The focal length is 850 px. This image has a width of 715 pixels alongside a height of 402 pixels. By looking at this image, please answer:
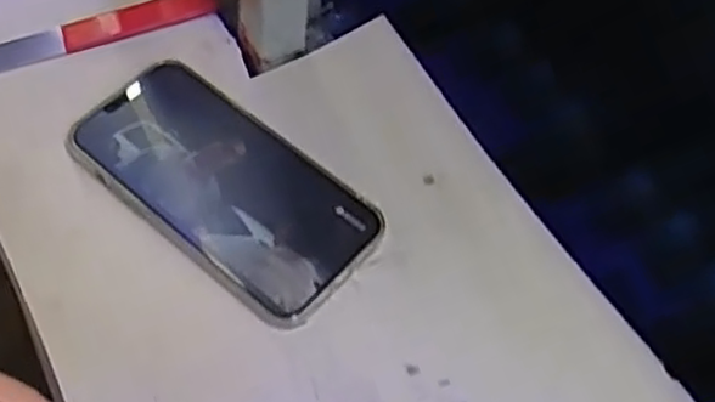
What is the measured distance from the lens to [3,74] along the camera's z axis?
465mm

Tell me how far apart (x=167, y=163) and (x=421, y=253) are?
13.8cm

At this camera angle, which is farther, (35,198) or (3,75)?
(3,75)

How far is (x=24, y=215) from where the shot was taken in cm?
41.4

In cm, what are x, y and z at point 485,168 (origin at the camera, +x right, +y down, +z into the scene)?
(6.6, -1.7, 45.1)

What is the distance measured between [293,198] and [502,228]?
107 millimetres

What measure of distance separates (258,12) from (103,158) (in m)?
0.114

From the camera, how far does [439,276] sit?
426 millimetres

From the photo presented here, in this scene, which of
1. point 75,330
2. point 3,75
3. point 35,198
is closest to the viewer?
point 75,330

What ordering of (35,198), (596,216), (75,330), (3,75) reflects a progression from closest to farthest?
1. (75,330)
2. (35,198)
3. (3,75)
4. (596,216)

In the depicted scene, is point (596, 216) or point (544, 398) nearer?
point (544, 398)

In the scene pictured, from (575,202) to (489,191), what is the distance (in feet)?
0.374

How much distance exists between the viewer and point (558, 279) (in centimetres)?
42.7

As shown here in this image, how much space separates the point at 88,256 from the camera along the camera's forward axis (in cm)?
40.2

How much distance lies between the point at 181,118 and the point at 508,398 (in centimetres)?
21.6

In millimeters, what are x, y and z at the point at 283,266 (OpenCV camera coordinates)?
(-36, 31, 407)

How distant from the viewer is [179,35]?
48.1 centimetres

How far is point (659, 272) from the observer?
51.9 cm

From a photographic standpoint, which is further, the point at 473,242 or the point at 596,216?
the point at 596,216

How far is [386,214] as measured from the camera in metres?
0.439

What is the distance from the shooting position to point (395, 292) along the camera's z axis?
1.376ft

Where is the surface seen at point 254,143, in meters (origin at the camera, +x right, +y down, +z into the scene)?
(-0.054, -0.030, 0.444)

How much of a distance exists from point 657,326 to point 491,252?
0.411 ft
